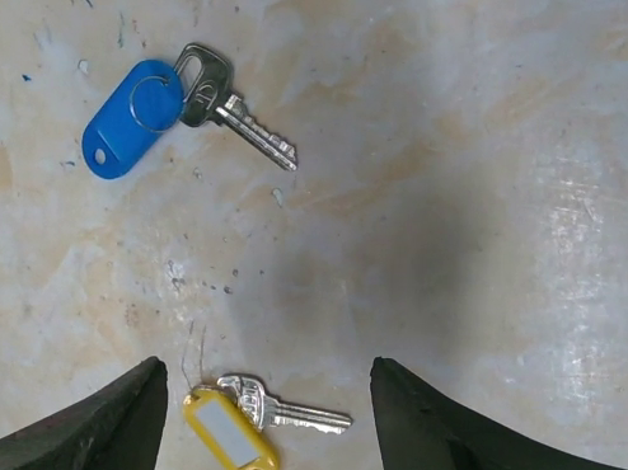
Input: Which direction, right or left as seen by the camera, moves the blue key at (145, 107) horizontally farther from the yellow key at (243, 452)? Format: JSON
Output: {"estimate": "left"}
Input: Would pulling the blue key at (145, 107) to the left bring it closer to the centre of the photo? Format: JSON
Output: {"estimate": "no"}
